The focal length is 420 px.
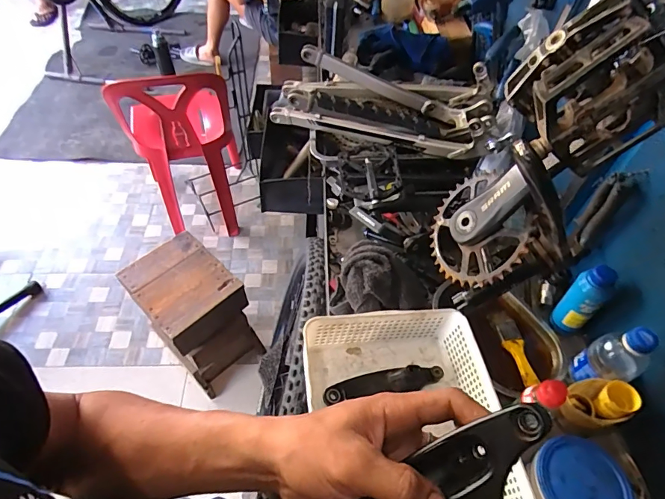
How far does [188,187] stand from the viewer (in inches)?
76.99

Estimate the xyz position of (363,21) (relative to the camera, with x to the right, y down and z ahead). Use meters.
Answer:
(0.099, -0.731, 1.343)

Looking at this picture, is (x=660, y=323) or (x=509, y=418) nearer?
(x=509, y=418)

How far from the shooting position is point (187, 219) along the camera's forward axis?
6.273ft

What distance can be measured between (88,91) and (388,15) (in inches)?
73.61

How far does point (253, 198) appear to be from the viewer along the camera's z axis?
1947 mm

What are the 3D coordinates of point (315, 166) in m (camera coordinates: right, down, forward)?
(-0.046, -0.224, 1.137)

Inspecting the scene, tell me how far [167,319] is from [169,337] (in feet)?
0.164

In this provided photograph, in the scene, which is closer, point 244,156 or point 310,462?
point 310,462

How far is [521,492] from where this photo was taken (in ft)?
1.426

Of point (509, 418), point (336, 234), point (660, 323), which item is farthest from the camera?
point (336, 234)

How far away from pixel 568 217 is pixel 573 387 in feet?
0.951

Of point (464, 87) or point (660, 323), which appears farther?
point (464, 87)

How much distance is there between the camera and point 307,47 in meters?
0.832

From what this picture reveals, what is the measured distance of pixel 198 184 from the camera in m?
1.937

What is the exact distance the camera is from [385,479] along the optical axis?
0.784 ft

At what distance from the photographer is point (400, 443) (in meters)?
0.282

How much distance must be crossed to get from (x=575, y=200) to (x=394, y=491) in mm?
631

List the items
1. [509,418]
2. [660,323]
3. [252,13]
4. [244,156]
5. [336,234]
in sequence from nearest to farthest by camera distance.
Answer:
[509,418], [660,323], [336,234], [244,156], [252,13]

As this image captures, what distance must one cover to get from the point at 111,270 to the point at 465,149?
4.995 feet

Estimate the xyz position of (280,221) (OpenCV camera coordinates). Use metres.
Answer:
(-0.239, -0.129, 1.933)

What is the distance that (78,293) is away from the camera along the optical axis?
5.428ft

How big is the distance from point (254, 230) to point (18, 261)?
95.4cm
